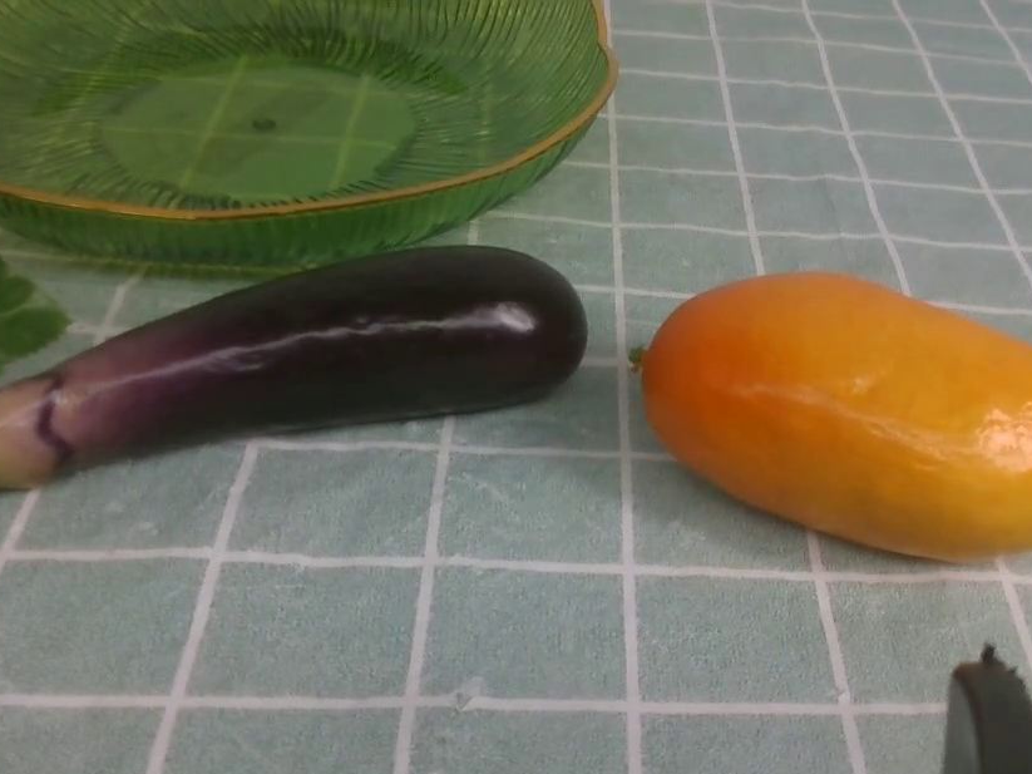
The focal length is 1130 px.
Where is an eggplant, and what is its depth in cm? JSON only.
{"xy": [415, 334], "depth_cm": 29.1}
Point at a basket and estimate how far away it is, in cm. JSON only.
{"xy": [221, 133], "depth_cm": 41.0}
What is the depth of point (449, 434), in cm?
30.8
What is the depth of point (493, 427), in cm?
31.3
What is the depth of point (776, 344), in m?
0.269
